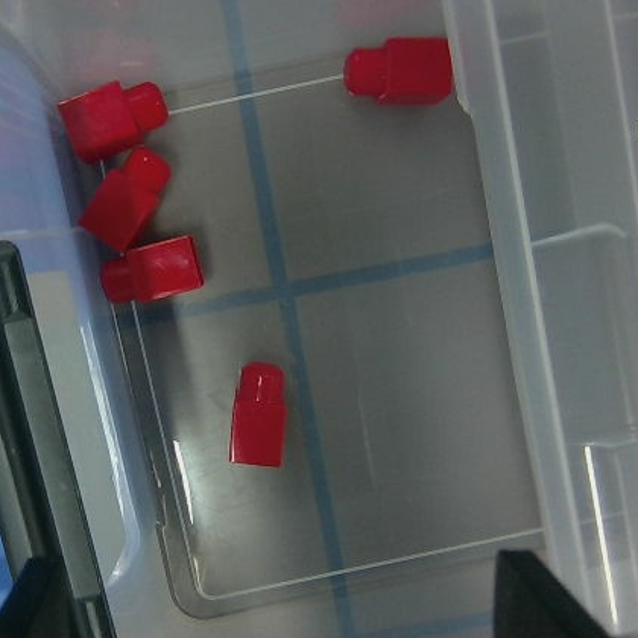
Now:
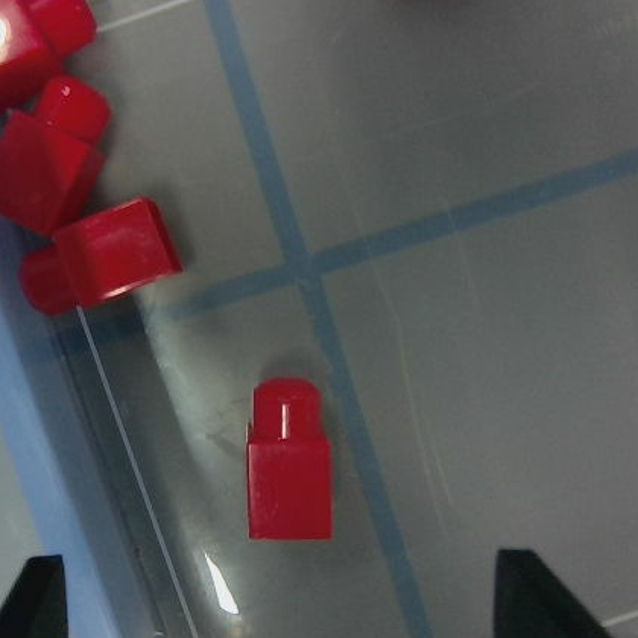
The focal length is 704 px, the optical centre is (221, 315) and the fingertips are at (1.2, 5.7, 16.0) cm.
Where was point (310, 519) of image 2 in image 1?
[267, 454]
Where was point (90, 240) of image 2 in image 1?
[150, 260]
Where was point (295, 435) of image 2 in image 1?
[264, 400]
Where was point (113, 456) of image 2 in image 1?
[142, 401]
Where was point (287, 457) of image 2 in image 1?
[258, 413]
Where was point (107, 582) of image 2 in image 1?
[134, 480]
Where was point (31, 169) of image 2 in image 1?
[117, 209]
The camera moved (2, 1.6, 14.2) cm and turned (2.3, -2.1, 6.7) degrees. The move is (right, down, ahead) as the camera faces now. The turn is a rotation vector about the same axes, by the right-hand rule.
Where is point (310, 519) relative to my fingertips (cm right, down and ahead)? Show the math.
In image 1: (267, 454)
Lens distortion: small
Without the rotation = (267, 454) rotated by (-2.3, 2.1, -6.7) degrees = (311, 476)
Shift in y = 476 − 519 = -43 px
Pixels from centre = 476 − 315 = 161 px
Depth = (focal length × move down − pixels from centre × move ahead) ÷ shift = (704 × 1.6 − 161 × 14.2) ÷ (-43) = (1126.4 − 2286.2) ÷ (-43) = -1159.8 ÷ (-43) = 27.0 cm
Right of the camera = (x − centre x) × depth ÷ focal length = (310 − 221) × 27.0 ÷ 704 = 3.4 cm
Down from the camera = (y − centre y) × depth ÷ focal length = (519 − 315) × 27.0 ÷ 704 = 7.8 cm
From the fingertips = (right, down, depth) − fingertips = (3.4, 7.8, 27.0) − (1.2, 5.7, 16.0) = (2.2, 2.1, 11.0) cm
Between the fingers? no
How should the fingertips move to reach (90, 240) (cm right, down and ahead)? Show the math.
In image 1: (150, 260)
Lens distortion: small
Without the rotation = (150, 260) rotated by (-2.3, 2.1, -6.7) degrees = (172, 296)
Shift in x = 172 − 90 = 82 px
Pixels from centre = 172 − 221 = -49 px
Depth = (focal length × move right − pixels from centre × move ahead) ÷ shift = (704 × 2 − (-49) × 14.2) ÷ 82 = (1408 − (-695.8)) ÷ 82 = 2103.8 ÷ 82 = 25.7 cm
Right of the camera = (x − centre x) × depth ÷ focal length = (90 − 221) × 25.7 ÷ 704 = -4.8 cm
Down from the camera = (y − centre y) × depth ÷ focal length = (240 − 315) × 25.7 ÷ 704 = -2.7 cm
From the fingertips = (right, down, depth) − fingertips = (-4.8, -2.7, 25.7) − (1.2, 5.7, 16.0) = (-6.0, -8.4, 9.7) cm
Between the fingers? no
